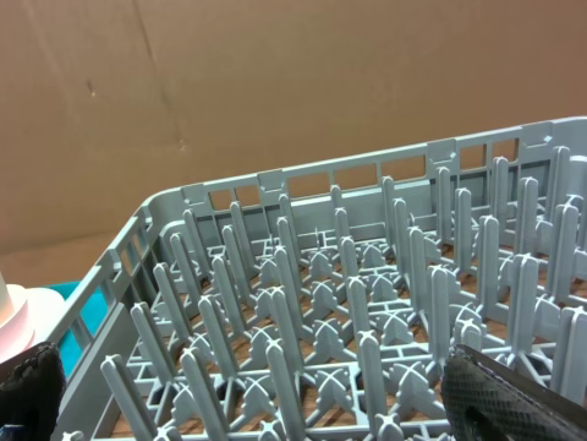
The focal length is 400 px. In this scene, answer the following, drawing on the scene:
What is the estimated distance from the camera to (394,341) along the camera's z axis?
331 mm

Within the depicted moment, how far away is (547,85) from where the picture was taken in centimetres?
55.0

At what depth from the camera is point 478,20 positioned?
0.515 m

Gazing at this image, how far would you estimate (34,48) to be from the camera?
0.515 meters

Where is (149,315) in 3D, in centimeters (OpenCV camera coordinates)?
(-11.1, 7.3, 29.6)

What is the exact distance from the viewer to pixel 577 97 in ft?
1.828

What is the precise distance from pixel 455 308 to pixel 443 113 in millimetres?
320

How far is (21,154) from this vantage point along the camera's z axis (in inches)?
23.04

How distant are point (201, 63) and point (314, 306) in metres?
0.365

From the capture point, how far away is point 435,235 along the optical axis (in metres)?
0.456

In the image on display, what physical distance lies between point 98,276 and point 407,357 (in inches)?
10.10

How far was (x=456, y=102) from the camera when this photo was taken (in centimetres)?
55.9

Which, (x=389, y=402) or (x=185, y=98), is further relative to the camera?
(x=185, y=98)

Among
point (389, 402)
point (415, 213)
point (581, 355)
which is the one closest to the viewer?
point (581, 355)

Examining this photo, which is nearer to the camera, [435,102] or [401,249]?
[401,249]

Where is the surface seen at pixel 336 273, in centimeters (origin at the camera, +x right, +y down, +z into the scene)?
(4.4, 5.6, 42.3)

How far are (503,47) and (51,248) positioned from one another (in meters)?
0.743
